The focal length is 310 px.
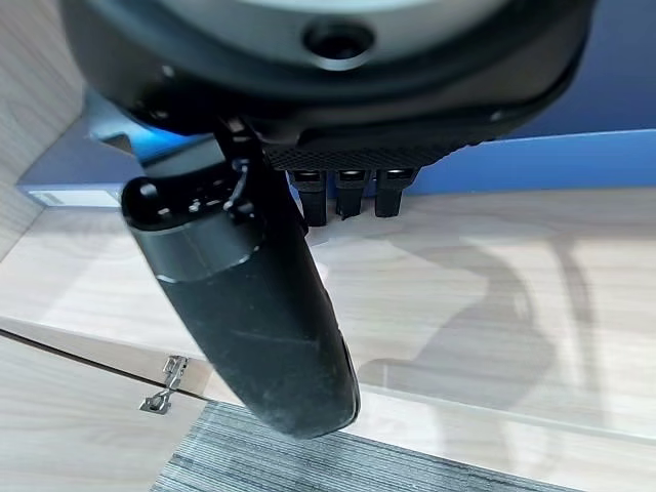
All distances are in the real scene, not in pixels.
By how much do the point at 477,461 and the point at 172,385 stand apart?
48.9cm

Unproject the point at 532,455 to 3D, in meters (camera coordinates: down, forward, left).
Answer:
(0.268, 0.416, -0.277)

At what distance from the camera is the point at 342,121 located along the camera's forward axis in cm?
5.1

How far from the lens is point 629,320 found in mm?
133

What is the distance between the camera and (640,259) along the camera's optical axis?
0.473 feet

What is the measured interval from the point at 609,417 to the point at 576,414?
0.036 feet

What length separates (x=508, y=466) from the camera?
42.1cm

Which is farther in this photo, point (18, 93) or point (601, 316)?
point (18, 93)

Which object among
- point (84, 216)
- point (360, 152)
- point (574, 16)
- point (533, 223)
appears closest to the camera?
point (574, 16)

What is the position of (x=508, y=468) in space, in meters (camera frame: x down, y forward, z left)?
(0.288, 0.420, -0.248)

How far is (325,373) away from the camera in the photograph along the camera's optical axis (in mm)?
85

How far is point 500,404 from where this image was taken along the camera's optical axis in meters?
0.13

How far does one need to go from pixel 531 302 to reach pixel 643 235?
65 mm

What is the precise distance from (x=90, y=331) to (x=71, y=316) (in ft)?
0.11

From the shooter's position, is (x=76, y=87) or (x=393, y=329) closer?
(x=393, y=329)

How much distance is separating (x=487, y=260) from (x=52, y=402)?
494 millimetres

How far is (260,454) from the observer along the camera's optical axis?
57.9cm

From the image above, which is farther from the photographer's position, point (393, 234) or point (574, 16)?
point (393, 234)

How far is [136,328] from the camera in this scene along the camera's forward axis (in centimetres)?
21.9

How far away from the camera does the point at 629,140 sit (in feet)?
0.43

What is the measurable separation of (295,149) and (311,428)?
3.23 inches

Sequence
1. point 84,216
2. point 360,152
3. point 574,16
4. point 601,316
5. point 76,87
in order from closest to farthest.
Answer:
1. point 574,16
2. point 360,152
3. point 601,316
4. point 84,216
5. point 76,87

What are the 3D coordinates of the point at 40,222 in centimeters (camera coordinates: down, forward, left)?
(-3.7, 33.1, 30.7)
